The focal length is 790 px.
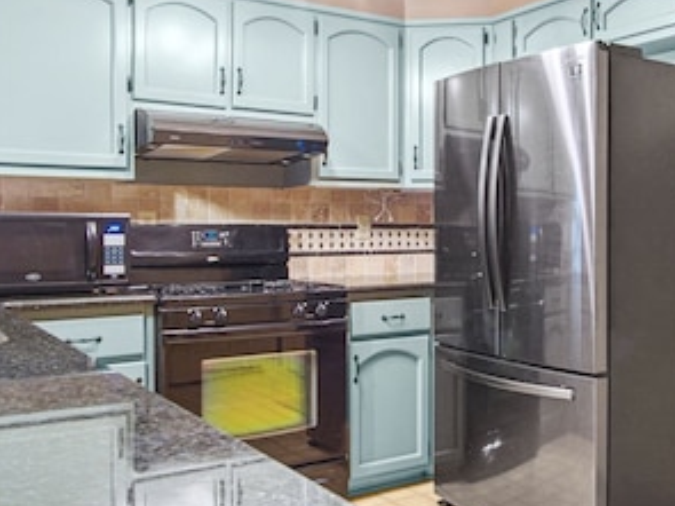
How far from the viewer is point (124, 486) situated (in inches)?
29.9

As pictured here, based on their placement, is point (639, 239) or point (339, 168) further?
point (339, 168)

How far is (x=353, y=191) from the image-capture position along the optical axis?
4008mm

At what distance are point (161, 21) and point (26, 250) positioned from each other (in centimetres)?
104

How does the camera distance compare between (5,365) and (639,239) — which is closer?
(5,365)

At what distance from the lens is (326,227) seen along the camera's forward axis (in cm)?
394

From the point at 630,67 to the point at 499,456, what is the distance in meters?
1.49

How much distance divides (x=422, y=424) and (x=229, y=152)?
1458 mm

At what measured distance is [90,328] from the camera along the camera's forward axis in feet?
9.52

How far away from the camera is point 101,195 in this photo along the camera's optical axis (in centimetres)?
346

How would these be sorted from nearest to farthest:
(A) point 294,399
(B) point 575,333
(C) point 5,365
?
1. (C) point 5,365
2. (B) point 575,333
3. (A) point 294,399

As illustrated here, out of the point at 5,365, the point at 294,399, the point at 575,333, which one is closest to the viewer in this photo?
the point at 5,365

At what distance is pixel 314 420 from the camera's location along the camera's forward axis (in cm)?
327

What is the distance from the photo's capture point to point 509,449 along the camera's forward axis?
2.88 metres

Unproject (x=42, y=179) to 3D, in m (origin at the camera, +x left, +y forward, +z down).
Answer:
(1.16, 3.37, -0.30)

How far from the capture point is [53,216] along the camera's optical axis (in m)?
3.13

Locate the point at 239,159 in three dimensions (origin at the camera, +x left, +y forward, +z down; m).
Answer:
(0.43, 3.65, -0.42)

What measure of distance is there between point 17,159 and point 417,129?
171 centimetres

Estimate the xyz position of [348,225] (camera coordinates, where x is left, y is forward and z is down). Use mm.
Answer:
(-69, 4003, -139)

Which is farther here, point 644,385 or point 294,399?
point 294,399

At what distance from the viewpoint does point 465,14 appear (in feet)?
12.4

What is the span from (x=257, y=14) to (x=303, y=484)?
3027 mm

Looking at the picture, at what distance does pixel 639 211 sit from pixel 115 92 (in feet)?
6.72
